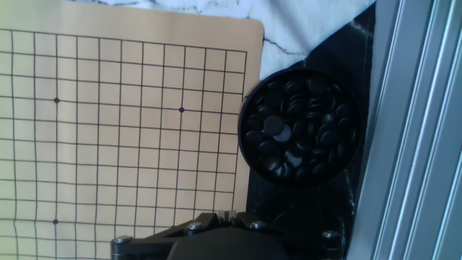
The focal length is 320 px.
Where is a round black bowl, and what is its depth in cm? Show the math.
Location: (300, 123)
Opposite edges: (238, 128), (362, 128)
Size in pixels = 362 − 238 = 124 px
Physical size ≈ 12.9 cm
Depth = focal length × physical size ÷ size in pixels = 320 × 12.9 ÷ 124 = 33.3 cm
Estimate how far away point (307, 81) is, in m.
0.332
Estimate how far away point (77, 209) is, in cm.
37.8
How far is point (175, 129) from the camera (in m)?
0.370
